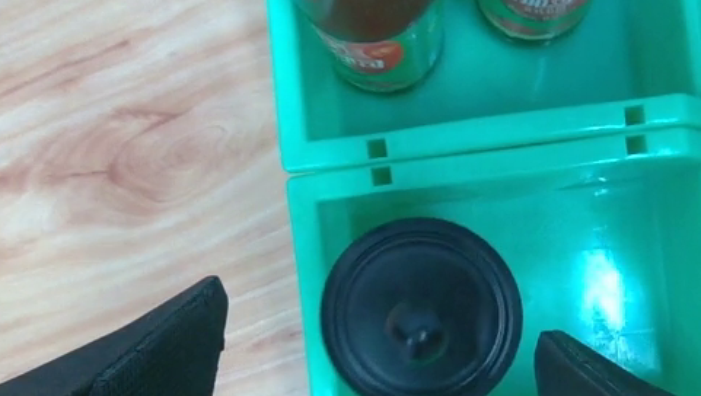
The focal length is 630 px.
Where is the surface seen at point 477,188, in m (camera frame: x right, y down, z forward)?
(0.050, -0.003, 0.248)

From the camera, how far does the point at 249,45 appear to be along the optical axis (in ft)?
1.045

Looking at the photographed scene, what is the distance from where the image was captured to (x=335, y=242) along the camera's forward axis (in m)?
0.236

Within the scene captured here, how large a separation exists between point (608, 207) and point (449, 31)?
0.365 feet

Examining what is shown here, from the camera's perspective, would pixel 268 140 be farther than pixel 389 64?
Yes

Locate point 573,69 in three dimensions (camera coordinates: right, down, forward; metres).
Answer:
(0.104, -0.059, 0.293)

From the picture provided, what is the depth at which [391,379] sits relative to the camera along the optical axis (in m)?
0.186

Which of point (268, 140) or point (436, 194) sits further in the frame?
point (268, 140)

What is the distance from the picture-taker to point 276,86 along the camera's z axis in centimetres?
23.2

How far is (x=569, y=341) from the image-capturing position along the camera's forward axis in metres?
0.129

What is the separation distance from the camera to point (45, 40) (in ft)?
1.094

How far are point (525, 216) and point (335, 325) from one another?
13.8 centimetres

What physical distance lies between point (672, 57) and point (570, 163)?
8.4 cm

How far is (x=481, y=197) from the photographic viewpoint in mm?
279

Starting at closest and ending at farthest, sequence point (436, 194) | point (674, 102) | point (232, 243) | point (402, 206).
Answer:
point (674, 102)
point (436, 194)
point (402, 206)
point (232, 243)

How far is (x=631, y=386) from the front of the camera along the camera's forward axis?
101mm

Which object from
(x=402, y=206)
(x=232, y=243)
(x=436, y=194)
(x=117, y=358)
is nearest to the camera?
(x=117, y=358)

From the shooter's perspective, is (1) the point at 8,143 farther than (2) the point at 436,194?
Yes

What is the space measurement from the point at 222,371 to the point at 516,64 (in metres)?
0.205

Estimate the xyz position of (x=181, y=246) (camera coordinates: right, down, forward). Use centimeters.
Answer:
(-8.3, 2.5, 31.6)

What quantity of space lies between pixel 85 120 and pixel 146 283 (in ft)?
0.289

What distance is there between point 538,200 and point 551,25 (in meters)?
0.078

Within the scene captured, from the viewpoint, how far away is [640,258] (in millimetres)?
284
